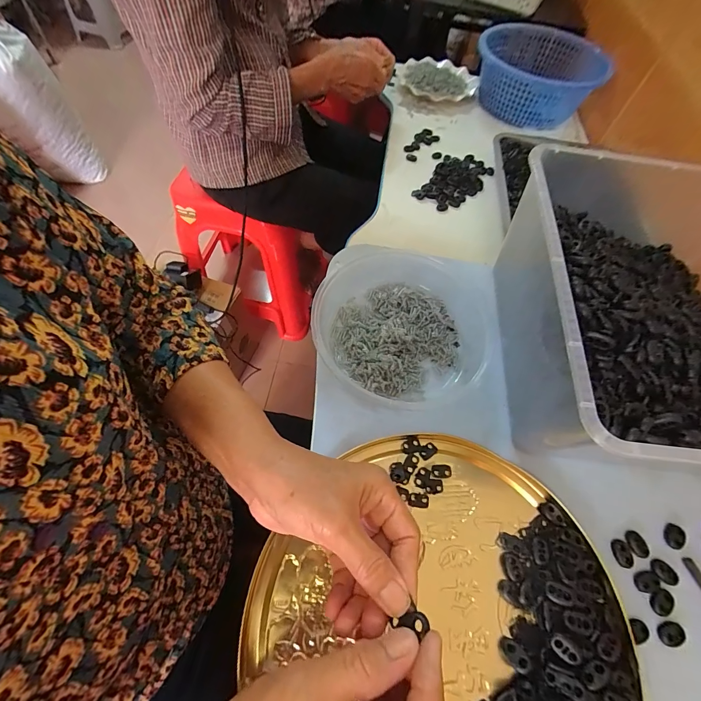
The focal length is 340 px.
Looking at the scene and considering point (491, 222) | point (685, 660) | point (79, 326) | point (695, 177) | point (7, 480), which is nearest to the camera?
point (7, 480)

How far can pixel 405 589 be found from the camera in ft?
0.68

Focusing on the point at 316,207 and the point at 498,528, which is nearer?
the point at 498,528

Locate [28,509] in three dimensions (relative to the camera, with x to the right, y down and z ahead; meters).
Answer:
(-0.160, 0.079, 0.171)

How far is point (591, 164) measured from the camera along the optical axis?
13.60 inches

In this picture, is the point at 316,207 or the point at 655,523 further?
the point at 316,207

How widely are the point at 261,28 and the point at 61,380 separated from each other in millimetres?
740

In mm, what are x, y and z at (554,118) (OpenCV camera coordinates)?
(443, -506, 749)

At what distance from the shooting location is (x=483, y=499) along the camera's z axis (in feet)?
1.06

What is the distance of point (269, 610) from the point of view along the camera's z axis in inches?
10.81

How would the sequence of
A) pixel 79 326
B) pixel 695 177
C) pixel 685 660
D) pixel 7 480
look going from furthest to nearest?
pixel 695 177, pixel 685 660, pixel 79 326, pixel 7 480

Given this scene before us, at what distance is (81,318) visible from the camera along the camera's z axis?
0.20 metres

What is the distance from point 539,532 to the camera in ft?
1.02

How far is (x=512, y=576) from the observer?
292mm

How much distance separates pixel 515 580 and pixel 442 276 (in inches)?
12.71

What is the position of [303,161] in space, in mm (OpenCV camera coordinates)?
(-100, -406, 739)

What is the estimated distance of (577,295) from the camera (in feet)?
0.86

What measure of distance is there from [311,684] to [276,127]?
741mm

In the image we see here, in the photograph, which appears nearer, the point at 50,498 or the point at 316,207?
the point at 50,498

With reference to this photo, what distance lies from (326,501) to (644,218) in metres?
0.50

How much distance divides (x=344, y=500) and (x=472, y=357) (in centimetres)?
23.5

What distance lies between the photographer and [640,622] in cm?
28.7

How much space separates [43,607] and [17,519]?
0.07 metres
